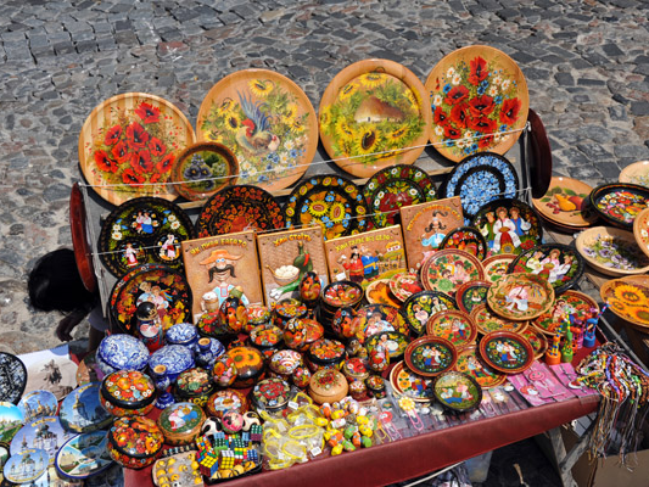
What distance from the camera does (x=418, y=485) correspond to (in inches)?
149

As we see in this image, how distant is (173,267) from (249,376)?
977 millimetres

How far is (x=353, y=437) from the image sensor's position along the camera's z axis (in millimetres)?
3173

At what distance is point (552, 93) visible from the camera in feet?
24.9

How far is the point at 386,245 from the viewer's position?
4.21 m

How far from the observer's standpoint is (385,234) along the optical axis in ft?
13.7

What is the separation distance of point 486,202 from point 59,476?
3.09m

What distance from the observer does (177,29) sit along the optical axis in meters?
9.05

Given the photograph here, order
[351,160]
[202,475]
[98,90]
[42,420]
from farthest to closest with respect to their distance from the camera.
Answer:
[98,90], [351,160], [42,420], [202,475]

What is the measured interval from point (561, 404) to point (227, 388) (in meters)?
1.73

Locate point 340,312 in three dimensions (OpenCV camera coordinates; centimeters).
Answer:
(9, 38, 365)

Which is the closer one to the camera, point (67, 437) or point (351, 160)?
point (67, 437)

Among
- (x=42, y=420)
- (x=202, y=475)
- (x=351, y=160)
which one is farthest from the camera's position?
(x=351, y=160)

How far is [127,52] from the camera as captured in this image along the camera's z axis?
28.2ft

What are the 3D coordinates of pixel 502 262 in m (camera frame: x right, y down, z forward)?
(1.18, 0.13, 4.31)

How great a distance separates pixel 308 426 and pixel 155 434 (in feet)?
2.39

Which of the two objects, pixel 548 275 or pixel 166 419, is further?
pixel 548 275

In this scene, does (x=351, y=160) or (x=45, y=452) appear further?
(x=351, y=160)

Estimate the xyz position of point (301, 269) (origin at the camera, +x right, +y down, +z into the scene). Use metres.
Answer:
(-0.14, 0.16, 4.06)

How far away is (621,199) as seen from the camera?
4.74 meters

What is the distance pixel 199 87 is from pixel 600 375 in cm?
591

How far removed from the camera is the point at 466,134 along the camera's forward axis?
444cm

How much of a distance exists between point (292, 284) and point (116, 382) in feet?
4.05
